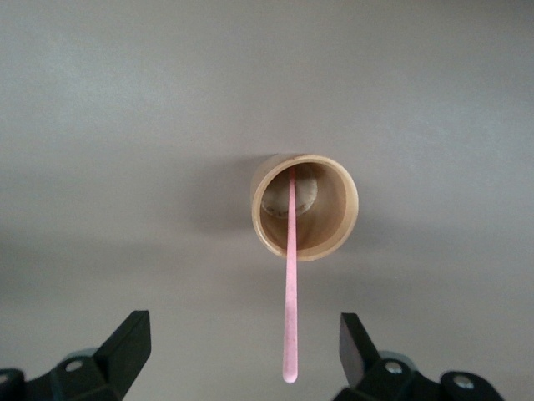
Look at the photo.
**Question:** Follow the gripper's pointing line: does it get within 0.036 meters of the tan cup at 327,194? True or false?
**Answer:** false

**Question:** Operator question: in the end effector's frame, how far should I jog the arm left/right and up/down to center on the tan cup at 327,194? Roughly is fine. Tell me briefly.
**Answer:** Shift 7 centimeters right and 5 centimeters up.

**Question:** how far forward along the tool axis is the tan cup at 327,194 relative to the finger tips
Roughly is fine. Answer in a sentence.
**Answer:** Along where the gripper points, the separation between its tips and the tan cup at 327,194 is 16 centimeters.

